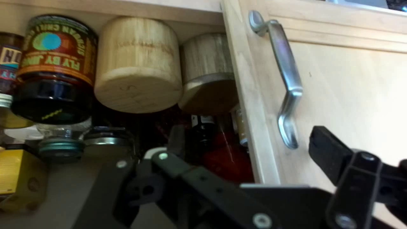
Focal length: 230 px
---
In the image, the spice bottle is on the left.
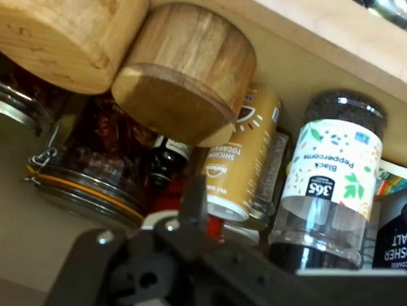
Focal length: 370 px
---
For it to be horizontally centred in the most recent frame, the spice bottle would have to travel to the left.
